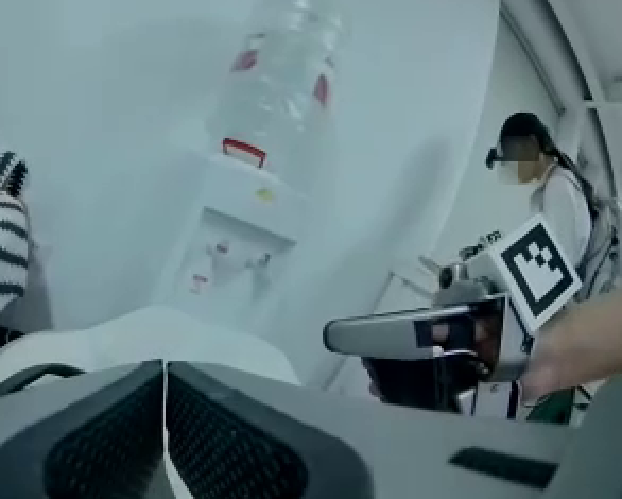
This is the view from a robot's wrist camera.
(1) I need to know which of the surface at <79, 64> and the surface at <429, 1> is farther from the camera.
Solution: the surface at <429, 1>
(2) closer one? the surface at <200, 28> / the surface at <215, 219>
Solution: the surface at <215, 219>
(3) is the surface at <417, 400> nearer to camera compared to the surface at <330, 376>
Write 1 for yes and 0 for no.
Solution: 1
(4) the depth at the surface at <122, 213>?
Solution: 31.8 inches
